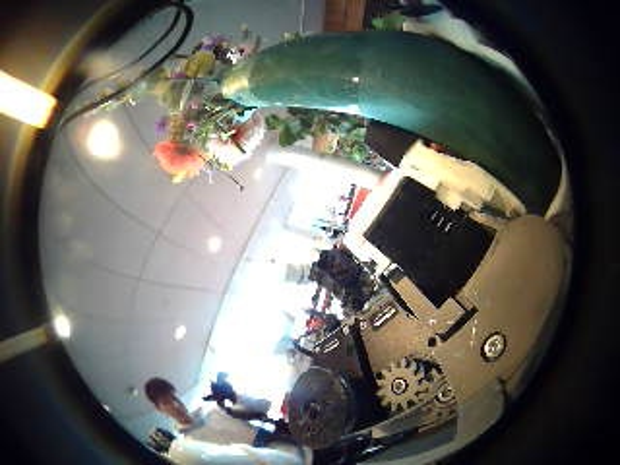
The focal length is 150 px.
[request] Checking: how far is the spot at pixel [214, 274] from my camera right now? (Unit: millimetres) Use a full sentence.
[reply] Measured from the camera, the spot at pixel [214, 274] is 2260 mm away.
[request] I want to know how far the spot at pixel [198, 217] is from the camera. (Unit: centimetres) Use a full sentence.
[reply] The camera is separated from the spot at pixel [198, 217] by 167.0 cm.
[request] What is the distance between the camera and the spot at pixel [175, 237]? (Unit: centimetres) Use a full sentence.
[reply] In camera coordinates, the spot at pixel [175, 237] has a depth of 136.0 cm.
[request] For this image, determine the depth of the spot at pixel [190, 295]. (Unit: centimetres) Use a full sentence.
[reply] The z-distance from the camera to the spot at pixel [190, 295] is 174.6 cm.
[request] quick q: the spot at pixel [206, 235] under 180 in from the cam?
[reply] yep
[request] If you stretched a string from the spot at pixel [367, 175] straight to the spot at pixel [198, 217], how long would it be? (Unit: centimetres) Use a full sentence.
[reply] distance from the spot at pixel [367, 175] to the spot at pixel [198, 217] is roughly 307.7 cm
